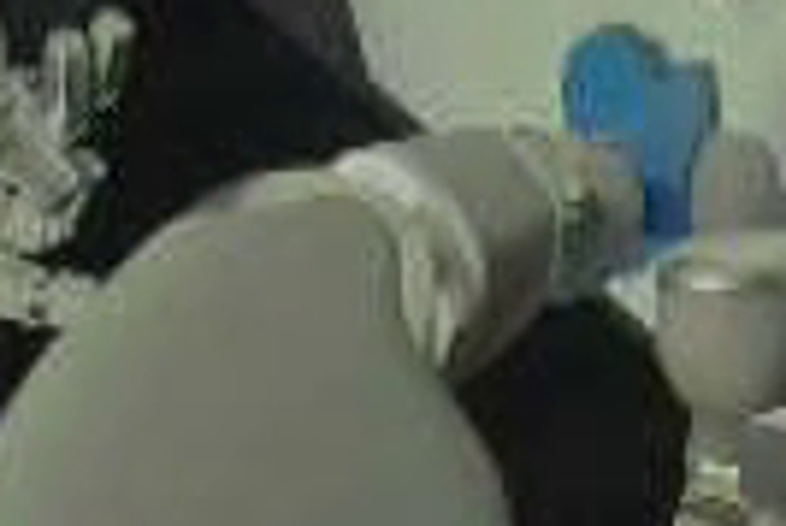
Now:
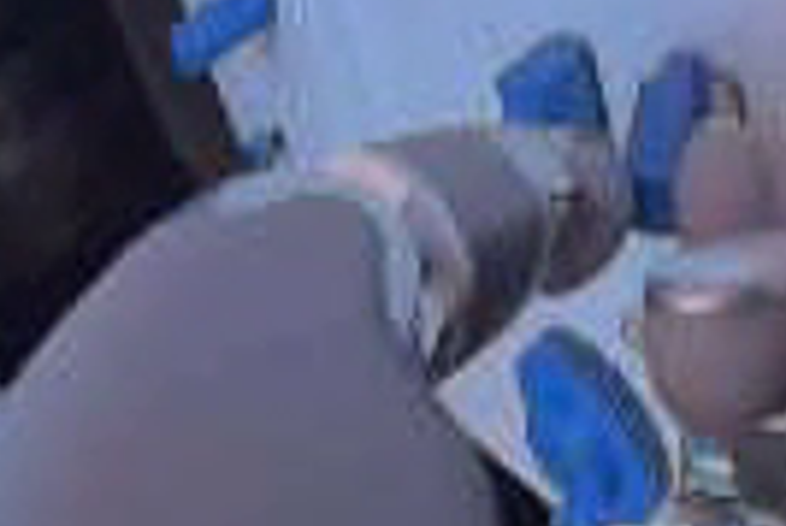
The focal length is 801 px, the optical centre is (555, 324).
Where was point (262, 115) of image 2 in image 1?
out of view
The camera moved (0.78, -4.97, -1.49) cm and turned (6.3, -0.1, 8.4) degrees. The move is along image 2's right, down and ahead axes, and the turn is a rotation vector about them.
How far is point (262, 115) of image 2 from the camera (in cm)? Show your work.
Same point in image 1: out of view, so can't triangulate
Depth by eye: about 32.4 cm
